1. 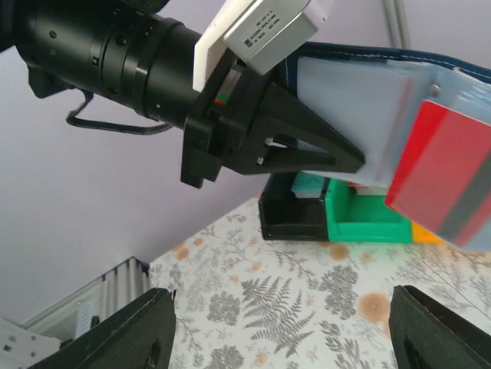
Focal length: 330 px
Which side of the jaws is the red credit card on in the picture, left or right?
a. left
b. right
b
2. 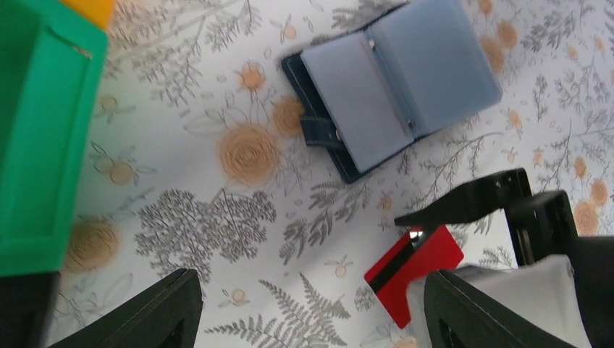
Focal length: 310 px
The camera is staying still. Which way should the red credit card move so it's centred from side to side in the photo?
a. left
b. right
a
